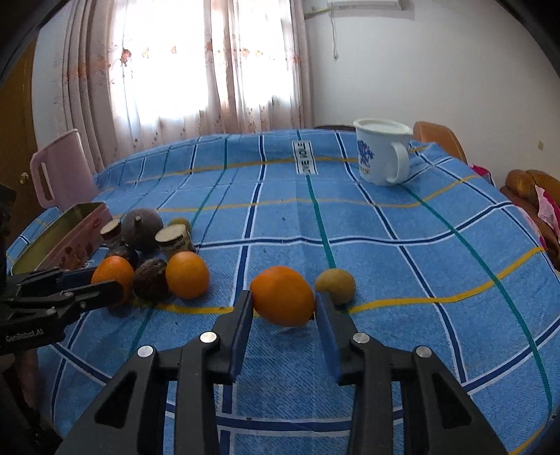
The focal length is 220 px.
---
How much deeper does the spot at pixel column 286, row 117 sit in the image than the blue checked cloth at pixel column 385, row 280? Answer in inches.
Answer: Approximately 67.9 in
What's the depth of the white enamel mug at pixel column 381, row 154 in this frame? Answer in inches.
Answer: Approximately 10.9 in
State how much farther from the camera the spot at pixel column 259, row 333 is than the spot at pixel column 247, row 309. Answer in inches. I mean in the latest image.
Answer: Approximately 1.4 in
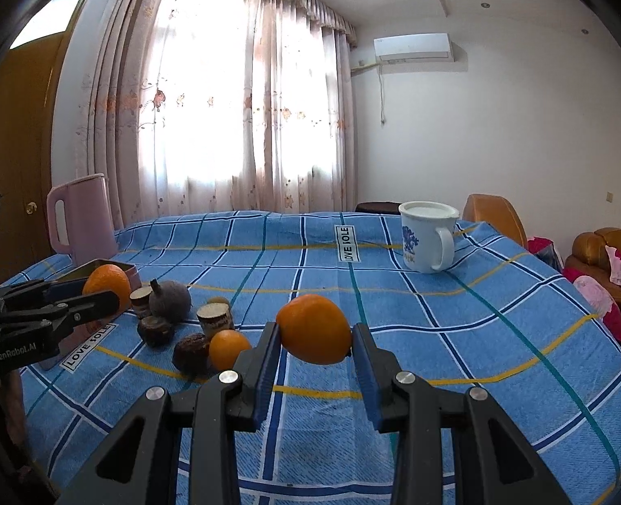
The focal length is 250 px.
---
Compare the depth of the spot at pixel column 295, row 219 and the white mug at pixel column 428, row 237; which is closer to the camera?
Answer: The white mug at pixel column 428, row 237
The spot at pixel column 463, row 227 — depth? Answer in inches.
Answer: Approximately 16.5 in
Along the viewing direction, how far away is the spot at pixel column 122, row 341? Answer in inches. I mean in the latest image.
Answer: Approximately 7.9 in
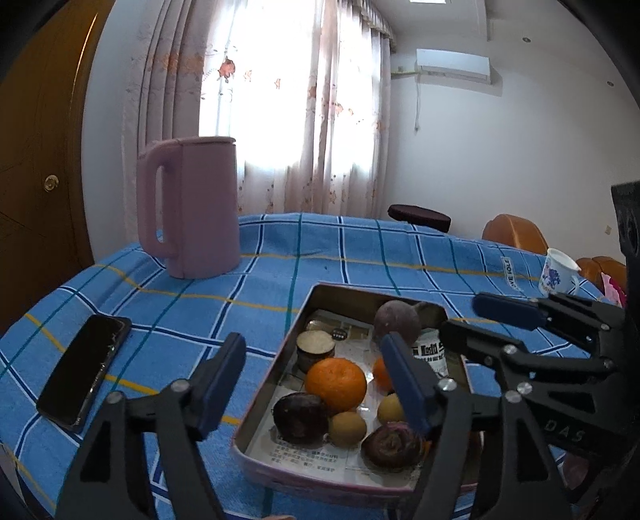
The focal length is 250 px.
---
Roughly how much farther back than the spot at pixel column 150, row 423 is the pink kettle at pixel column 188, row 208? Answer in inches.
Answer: Approximately 9.8 in
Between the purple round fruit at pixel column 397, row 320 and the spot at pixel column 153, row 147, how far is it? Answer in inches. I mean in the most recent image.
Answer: Approximately 13.5 in
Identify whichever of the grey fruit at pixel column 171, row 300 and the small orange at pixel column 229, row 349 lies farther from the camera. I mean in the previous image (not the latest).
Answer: The grey fruit
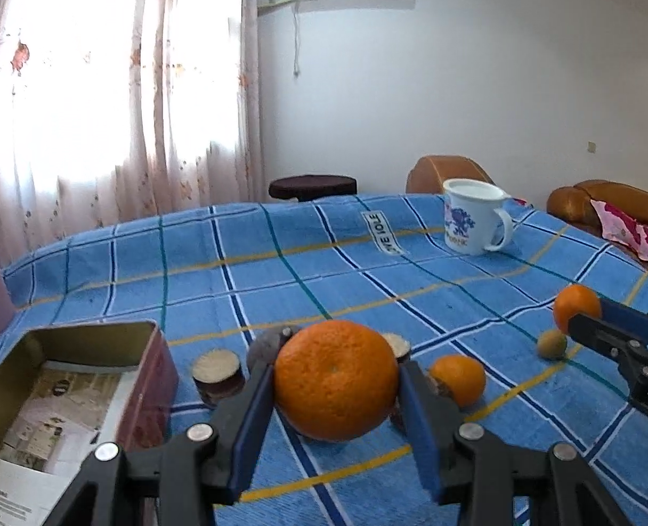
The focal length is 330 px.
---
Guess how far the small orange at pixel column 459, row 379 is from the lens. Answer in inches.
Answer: Approximately 7.2 in
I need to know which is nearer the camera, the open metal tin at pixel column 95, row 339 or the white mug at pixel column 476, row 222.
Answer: The open metal tin
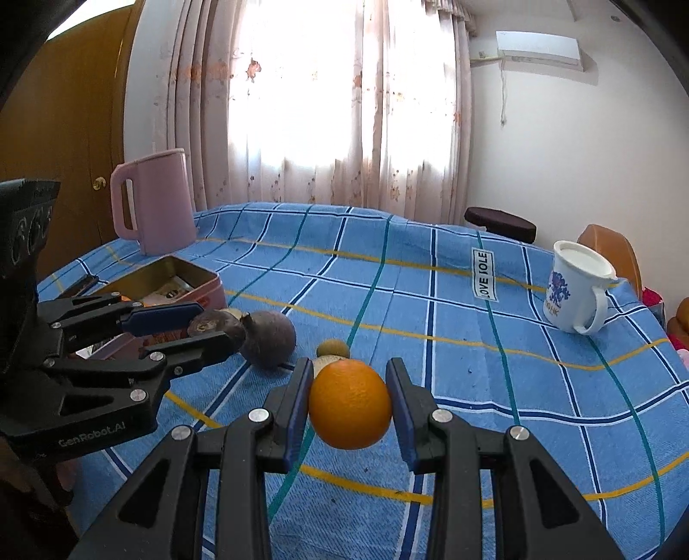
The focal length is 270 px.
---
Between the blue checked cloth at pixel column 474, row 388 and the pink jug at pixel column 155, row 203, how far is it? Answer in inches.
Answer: Approximately 23.4 in
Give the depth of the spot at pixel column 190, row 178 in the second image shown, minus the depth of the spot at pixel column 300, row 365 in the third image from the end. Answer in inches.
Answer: 41.7 in
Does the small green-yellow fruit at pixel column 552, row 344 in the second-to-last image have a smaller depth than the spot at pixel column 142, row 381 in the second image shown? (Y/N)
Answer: N
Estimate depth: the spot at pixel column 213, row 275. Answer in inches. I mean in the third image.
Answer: Approximately 14.2 in
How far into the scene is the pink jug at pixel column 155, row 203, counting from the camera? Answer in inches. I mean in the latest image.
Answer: Approximately 15.9 in
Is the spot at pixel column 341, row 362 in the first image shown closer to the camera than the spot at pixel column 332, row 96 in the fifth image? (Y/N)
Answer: Y
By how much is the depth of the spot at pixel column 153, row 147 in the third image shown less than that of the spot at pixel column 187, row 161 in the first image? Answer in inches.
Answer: 7.3 in
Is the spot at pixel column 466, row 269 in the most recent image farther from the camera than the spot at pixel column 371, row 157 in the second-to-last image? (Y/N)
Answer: N
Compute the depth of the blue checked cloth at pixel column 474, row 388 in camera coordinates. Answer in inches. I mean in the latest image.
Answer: Approximately 7.5 in
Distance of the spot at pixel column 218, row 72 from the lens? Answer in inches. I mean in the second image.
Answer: Approximately 45.0 in
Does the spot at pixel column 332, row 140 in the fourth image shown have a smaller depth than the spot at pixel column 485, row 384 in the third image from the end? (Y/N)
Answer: N
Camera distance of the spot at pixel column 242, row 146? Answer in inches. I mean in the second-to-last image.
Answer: Approximately 86.0 in
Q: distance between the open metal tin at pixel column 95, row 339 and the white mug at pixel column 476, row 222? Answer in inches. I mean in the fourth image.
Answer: Approximately 18.4 in
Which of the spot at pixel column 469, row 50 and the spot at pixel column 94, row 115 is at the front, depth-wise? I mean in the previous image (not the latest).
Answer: The spot at pixel column 94, row 115
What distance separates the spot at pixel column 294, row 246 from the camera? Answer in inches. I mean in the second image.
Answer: Approximately 18.1 in
